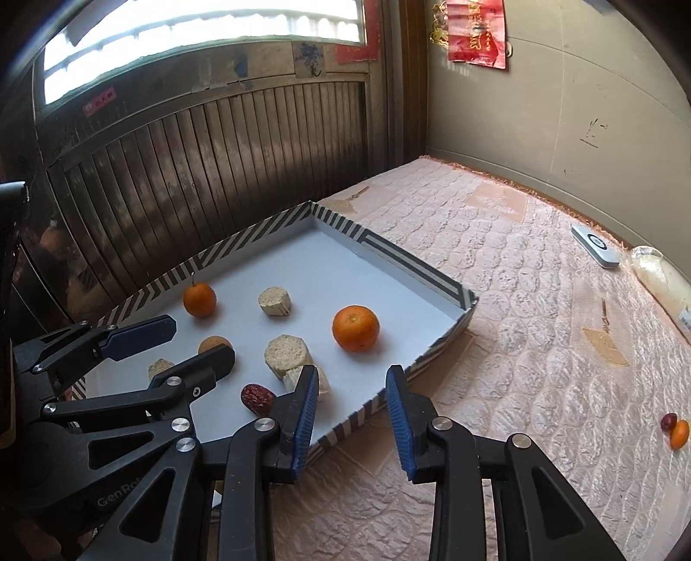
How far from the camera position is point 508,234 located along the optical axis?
0.996 feet

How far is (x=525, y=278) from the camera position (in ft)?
0.801

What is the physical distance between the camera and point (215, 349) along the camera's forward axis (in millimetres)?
126

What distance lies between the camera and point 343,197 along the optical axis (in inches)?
15.28

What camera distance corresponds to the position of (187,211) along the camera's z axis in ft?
1.087

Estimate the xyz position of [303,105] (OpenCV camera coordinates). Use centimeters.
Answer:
(-8.1, -37.3, 38.5)

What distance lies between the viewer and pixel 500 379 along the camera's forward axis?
0.564 feet

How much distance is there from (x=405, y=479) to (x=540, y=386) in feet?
0.419

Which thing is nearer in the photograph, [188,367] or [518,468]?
[518,468]

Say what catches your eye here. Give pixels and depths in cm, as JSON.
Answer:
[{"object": "mattress", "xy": [540, 302], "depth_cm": 22.0}]

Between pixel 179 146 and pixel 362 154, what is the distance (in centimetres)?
43.4

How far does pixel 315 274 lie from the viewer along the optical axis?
0.851 feet

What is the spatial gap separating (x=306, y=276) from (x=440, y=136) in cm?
67.1

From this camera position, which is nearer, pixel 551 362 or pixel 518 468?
pixel 518 468

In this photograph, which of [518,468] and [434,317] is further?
[434,317]

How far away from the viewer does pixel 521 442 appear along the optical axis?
0.062 m

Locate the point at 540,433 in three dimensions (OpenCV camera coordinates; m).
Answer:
(0.138, 0.091, 0.137)
